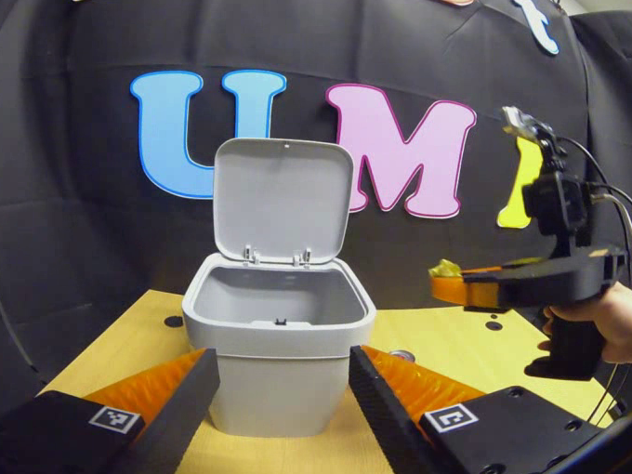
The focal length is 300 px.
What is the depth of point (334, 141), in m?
0.589
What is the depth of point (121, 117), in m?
0.552
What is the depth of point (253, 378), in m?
0.288
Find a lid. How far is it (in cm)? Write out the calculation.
Pixel: (283, 177)
Edge pixels: (214, 196), (348, 206)
Span in the image = sqrt((348 - 214)**2 + (206 - 196)**2) = 134 px
True span ~ 19.6 cm
Distance = focal length * true span / span in the image = 300 * 19.6 / 134 = 43.9 cm
